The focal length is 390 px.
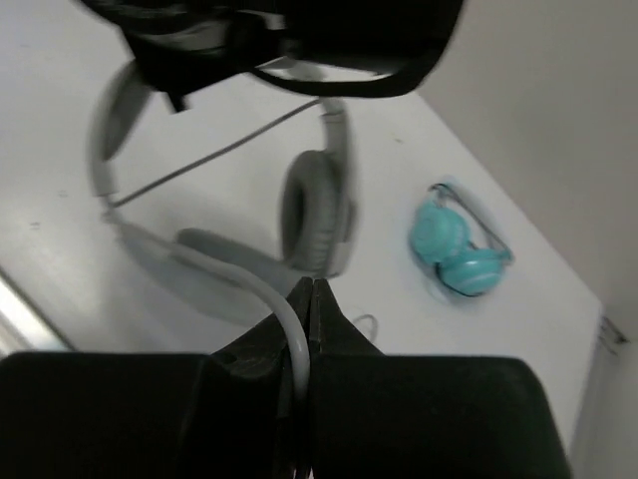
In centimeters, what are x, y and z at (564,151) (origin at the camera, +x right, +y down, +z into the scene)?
(40.1, -14.5, 65.7)

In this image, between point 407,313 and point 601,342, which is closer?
point 407,313

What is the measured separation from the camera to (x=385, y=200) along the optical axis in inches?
24.03

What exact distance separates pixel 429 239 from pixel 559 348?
340 millimetres

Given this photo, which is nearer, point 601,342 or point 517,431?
point 517,431

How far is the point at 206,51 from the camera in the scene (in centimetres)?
14.6

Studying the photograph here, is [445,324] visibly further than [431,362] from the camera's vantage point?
Yes

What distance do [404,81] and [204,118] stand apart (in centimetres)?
43.5

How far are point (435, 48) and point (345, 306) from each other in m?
0.409

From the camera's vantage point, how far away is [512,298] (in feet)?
2.172

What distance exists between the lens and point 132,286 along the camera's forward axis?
0.395 meters

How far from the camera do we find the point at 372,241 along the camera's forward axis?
566 millimetres

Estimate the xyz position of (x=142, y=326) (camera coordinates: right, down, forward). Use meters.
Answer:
(-0.184, 0.089, 0.386)

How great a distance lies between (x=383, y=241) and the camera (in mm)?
575

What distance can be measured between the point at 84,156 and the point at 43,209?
73mm

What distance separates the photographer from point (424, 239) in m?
0.559

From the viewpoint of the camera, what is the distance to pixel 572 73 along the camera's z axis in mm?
585
